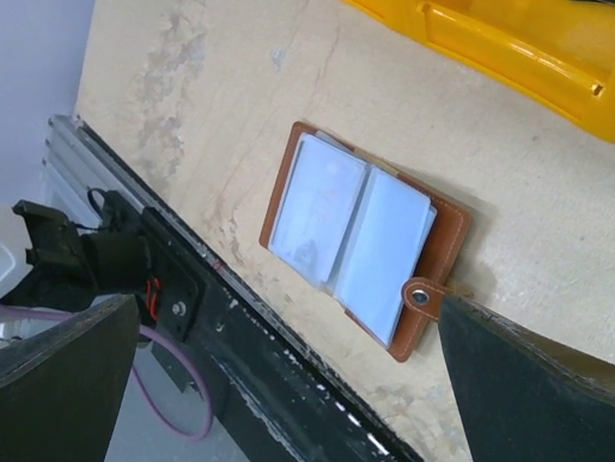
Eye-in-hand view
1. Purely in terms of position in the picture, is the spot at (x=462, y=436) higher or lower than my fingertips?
Lower
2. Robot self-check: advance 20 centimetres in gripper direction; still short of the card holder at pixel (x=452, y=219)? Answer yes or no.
No
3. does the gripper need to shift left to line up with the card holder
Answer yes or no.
No
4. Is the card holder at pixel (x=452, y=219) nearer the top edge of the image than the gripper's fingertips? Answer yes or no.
Yes
